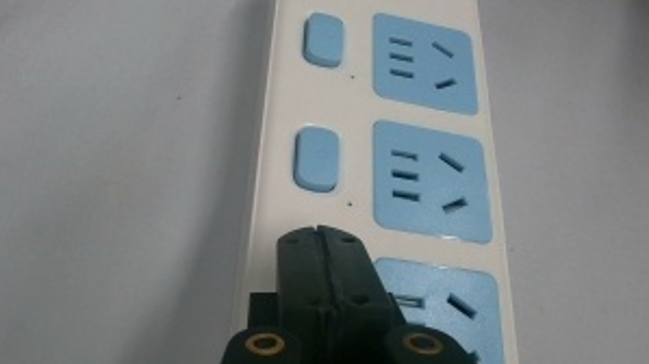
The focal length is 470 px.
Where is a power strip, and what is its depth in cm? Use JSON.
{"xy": [374, 159], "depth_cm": 13.1}
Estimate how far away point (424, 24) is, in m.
0.153
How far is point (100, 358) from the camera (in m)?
0.128
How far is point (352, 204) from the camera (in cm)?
12.5
